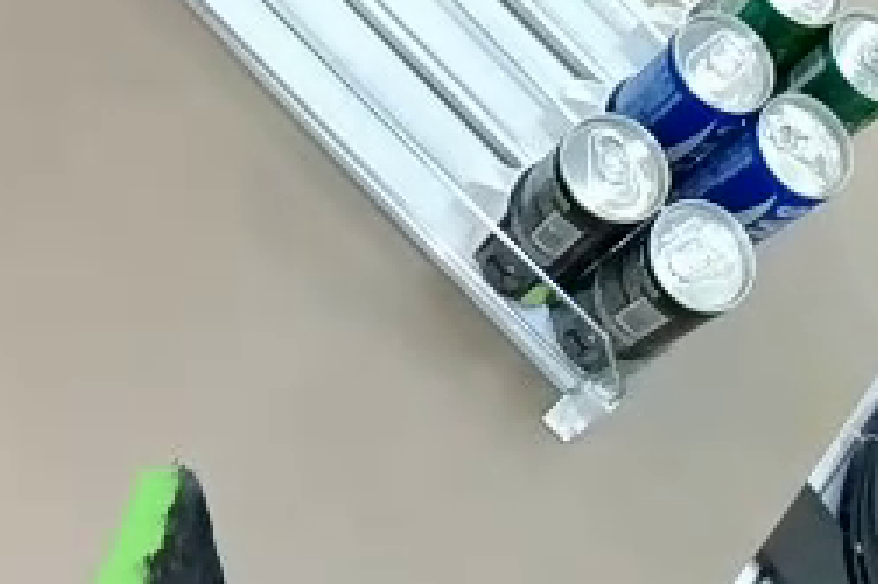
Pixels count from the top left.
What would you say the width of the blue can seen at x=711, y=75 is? 6.5 cm
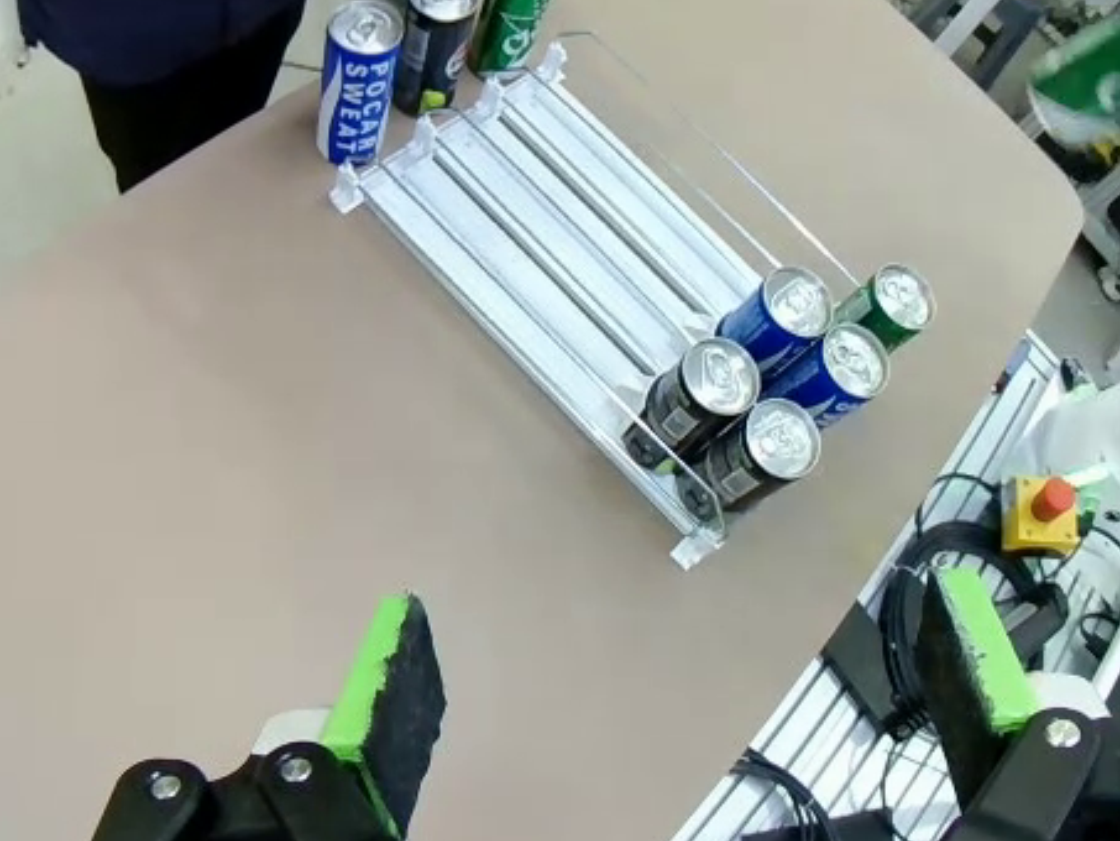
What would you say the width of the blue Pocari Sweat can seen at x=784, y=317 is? 4.7 cm
